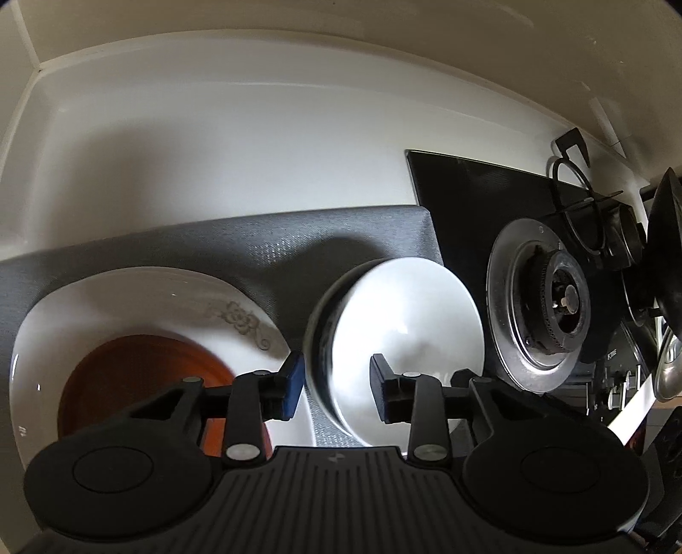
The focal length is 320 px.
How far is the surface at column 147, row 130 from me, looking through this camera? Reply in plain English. About 20.7 centimeters from the camera.
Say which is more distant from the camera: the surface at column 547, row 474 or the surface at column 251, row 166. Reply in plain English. The surface at column 251, row 166 is deeper.
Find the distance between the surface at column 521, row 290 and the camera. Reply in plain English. Looks like 29.4 centimeters.
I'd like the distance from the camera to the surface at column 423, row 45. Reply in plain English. Estimated at 23.7 centimeters.
